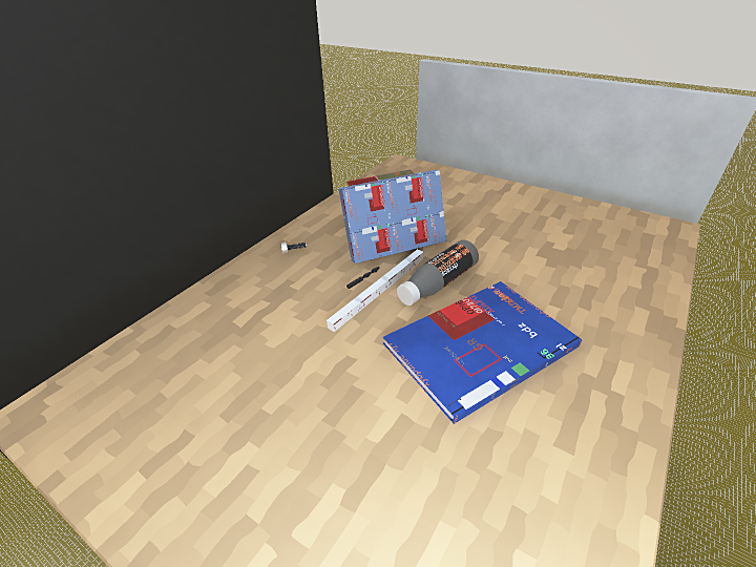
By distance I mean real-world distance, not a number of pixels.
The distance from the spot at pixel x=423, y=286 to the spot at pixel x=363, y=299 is 8cm.
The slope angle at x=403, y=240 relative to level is 69 degrees.
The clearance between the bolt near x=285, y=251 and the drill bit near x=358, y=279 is 12cm.
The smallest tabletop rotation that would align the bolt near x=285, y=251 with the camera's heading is 76 degrees.
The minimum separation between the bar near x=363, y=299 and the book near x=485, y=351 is 6cm.
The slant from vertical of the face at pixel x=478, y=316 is 90 degrees.
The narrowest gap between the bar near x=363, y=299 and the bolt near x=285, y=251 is 15cm.
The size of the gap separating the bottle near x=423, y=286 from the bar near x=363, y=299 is 3cm.
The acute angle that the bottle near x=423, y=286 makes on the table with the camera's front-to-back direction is 46 degrees.
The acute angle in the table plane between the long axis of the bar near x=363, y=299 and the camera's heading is 40 degrees.
